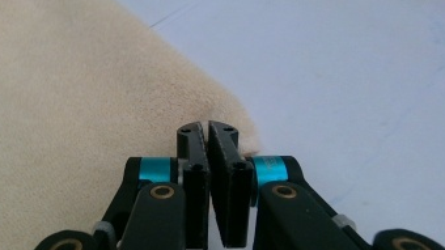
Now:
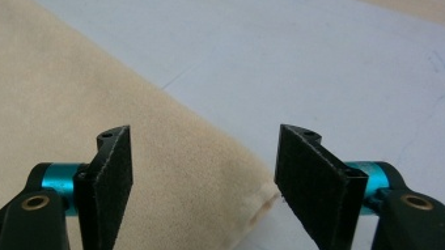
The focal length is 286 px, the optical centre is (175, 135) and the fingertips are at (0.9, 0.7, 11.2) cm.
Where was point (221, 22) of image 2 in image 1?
out of view
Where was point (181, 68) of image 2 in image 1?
[174, 7]
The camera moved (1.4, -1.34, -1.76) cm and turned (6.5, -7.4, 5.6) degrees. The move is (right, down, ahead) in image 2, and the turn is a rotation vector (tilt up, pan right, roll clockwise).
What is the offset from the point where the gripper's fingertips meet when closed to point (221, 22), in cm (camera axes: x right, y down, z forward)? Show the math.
In image 1: out of view, so can't triangulate
Depth by eye ≈ 22.8 cm
Right of the camera ≈ 3.8 cm
Down from the camera ≈ -9.1 cm
From the fingertips = (right, down, depth) - fingertips = (3.8, -9.1, 22.8) - (0.9, 0.7, 11.2) = (2.9, -9.8, 11.6) cm
Between the fingers? no
